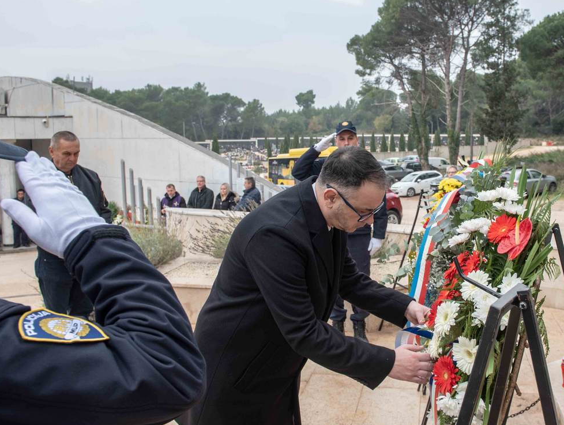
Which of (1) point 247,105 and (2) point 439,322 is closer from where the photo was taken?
(2) point 439,322

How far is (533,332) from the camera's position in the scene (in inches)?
72.8

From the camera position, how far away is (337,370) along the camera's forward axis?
7.06ft

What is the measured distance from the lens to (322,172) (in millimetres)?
2220

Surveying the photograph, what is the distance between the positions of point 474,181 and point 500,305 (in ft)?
4.80

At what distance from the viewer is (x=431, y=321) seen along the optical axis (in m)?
2.42

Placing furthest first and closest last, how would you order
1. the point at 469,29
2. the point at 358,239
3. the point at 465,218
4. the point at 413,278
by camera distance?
the point at 469,29 > the point at 358,239 > the point at 413,278 > the point at 465,218

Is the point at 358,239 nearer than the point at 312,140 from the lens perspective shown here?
Yes

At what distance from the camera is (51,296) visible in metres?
3.98

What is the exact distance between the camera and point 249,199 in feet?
31.5

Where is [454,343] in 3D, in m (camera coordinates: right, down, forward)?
(0.70, 0.54, 2.24)

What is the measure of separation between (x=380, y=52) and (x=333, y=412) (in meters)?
37.0

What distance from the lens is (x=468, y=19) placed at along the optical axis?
33770mm

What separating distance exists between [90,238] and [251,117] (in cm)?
7589

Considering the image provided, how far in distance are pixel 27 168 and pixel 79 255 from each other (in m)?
0.20

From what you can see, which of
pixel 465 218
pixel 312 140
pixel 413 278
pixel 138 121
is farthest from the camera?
pixel 312 140

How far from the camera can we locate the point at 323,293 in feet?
7.37

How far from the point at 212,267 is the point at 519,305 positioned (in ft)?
16.6

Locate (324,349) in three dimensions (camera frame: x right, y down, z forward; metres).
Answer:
(0.16, 0.52, 2.09)

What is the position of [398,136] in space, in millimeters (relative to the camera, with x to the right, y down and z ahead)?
(15046, -9781, 70828)

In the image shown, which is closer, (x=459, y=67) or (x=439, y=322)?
(x=439, y=322)

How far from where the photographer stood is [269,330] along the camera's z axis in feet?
7.24

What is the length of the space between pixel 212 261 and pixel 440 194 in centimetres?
372
